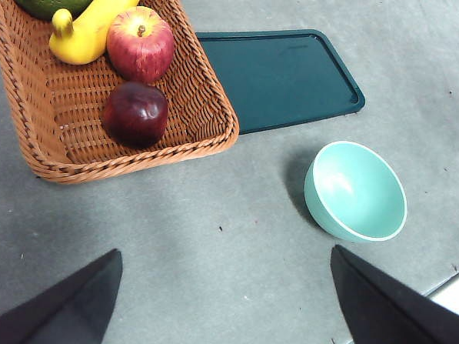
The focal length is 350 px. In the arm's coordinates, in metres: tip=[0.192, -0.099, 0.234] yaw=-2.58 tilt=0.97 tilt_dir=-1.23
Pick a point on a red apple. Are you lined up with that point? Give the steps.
Red apple: at (140, 43)
Going straight down, the gripper lands at: (153, 342)
Offset right in the picture ≈ -0.053 m
Offset up in the picture ≈ 0.257 m
Picture right, in the arm's axes = (cos(yaw), sin(yaw)) = (cos(-2.58), sin(-2.58)) = (-0.846, -0.533)
Picture up, in the arm's axes = (-sin(yaw), cos(yaw)) = (0.533, -0.846)
Move = offset right * picture right + offset up * picture up = -0.053 * (-0.846, -0.533) + 0.257 * (0.533, -0.846) = (0.182, -0.189) m
Target = tip + move = (0.192, -0.099) + (0.182, -0.189) = (0.374, -0.288) m
Distance to move = sqrt(0.182^2 + (-0.189)^2) = 0.262 m
Lined up (within 0.02 m)? 0.262 >= 0.02, so no
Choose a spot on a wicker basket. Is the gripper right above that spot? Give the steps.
Wicker basket: at (207, 110)
Going straight down, the gripper lands at: (153, 342)
Offset right in the picture ≈ 0.025 m
Offset up in the picture ≈ 0.220 m
Picture right, in the arm's axes = (cos(yaw), sin(yaw)) = (cos(-2.58), sin(-2.58)) = (-0.846, -0.533)
Picture up, in the arm's axes = (-sin(yaw), cos(yaw)) = (0.533, -0.846)
Move = offset right * picture right + offset up * picture up = 0.025 * (-0.846, -0.533) + 0.220 * (0.533, -0.846) = (0.096, -0.199) m
Target = tip + move = (0.192, -0.099) + (0.096, -0.199) = (0.288, -0.298) m
Distance to move = sqrt(0.096^2 + (-0.199)^2) = 0.221 m
Lined up (within 0.02 m)? 0.221 >= 0.02, so no
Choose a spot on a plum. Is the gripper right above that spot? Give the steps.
Plum: at (135, 113)
Going straight down, the gripper lands at: (153, 342)
Offset right in the picture ≈ -0.046 m
Offset up in the picture ≈ 0.179 m
Picture right, in the arm's axes = (cos(yaw), sin(yaw)) = (cos(-2.58), sin(-2.58)) = (-0.846, -0.533)
Picture up, in the arm's axes = (-sin(yaw), cos(yaw)) = (0.533, -0.846)
Move = offset right * picture right + offset up * picture up = -0.046 * (-0.846, -0.533) + 0.179 * (0.533, -0.846) = (0.134, -0.127) m
Target = tip + move = (0.192, -0.099) + (0.134, -0.127) = (0.326, -0.226) m
Distance to move = sqrt(0.134^2 + (-0.127)^2) = 0.185 m
Lined up (within 0.02 m)? 0.185 >= 0.02, so no
